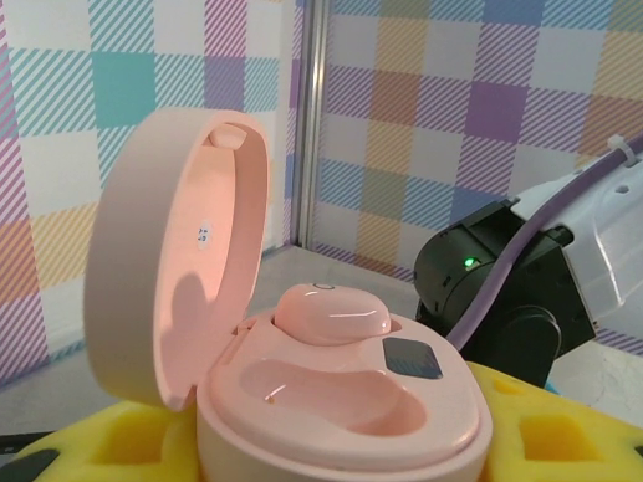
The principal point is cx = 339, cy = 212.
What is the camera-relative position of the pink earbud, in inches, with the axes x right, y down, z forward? (-0.1, 0.7, 3.3)
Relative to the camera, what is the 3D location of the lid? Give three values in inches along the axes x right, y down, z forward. (-0.9, -0.3, 3.4)
